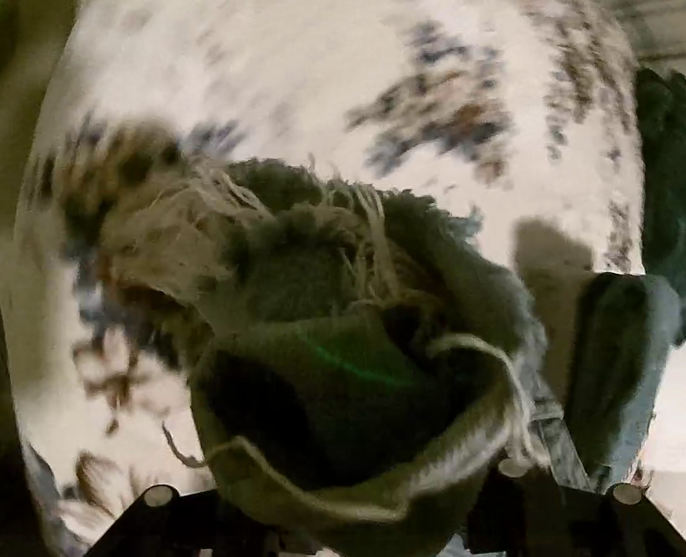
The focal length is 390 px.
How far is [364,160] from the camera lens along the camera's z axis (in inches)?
11.31

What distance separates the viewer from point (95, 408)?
0.199m

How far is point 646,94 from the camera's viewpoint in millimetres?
873

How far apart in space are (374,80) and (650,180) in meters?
1.087

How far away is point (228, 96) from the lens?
0.773 feet

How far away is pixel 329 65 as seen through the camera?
0.883 ft

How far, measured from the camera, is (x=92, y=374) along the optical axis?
19.8 cm

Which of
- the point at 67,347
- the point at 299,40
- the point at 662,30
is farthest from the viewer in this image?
the point at 662,30

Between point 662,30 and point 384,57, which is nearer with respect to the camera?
point 384,57

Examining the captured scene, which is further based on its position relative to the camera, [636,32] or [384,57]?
[636,32]

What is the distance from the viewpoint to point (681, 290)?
1025 millimetres

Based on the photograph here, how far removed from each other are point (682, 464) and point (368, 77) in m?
2.093

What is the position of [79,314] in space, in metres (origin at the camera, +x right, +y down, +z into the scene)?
(-0.164, 0.019, 0.195)

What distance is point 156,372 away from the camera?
0.220 metres

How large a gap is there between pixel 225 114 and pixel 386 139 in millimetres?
132

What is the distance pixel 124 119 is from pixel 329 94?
0.151 meters

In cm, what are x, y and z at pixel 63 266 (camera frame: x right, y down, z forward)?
(-17.2, -1.0, 18.9)

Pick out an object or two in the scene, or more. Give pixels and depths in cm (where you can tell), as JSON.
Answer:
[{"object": "frayed leg hems", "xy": [348, 370]}, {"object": "dark green cloth", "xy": [685, 182], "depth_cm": 86.2}, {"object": "white patterned sheet", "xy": [322, 57], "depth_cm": 26.7}]
